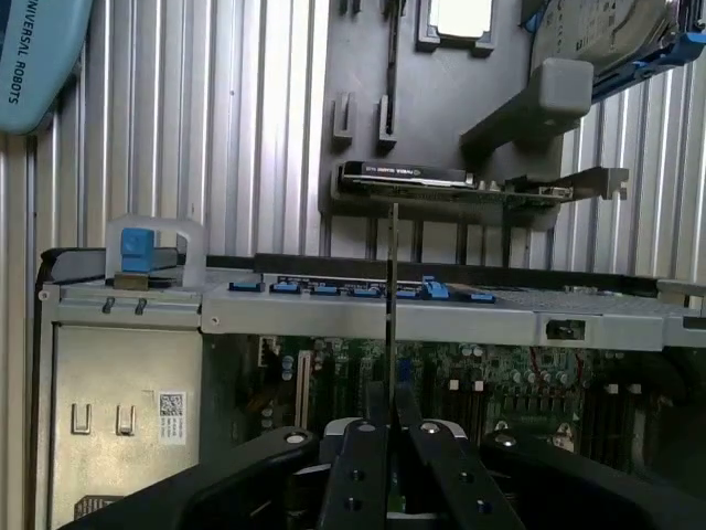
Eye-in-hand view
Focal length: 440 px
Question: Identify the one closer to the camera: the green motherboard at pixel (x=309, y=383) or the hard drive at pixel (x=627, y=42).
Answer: the hard drive

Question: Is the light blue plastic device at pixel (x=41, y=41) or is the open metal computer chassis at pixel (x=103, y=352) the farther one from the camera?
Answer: the light blue plastic device

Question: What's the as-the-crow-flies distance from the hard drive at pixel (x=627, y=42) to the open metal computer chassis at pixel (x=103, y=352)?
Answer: approximately 33.0 centimetres

